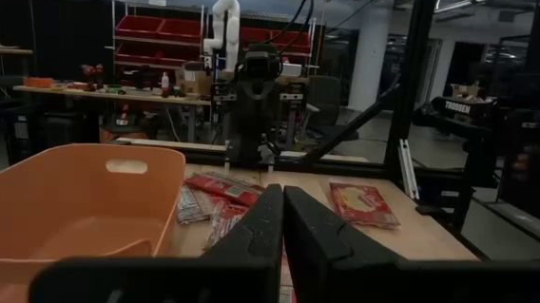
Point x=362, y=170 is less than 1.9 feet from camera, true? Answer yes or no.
no
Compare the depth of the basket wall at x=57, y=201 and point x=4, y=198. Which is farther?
the basket wall at x=57, y=201
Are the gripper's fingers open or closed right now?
The gripper looks closed, with its fingertips together.
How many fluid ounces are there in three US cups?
Three US cups equal 24 US fluid ounces.
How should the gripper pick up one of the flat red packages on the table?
Grip it gently by an edge so the packaging isn't crushed or torn.
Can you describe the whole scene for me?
A robot gripper reaches over a light wooden table with an orange basket on the left and several flat, mostly red packages lying on it. Behind the table is a dim workshop with black frames, a workbench, red shelving and a white robot arm.
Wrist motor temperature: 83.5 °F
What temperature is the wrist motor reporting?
83.5 °F
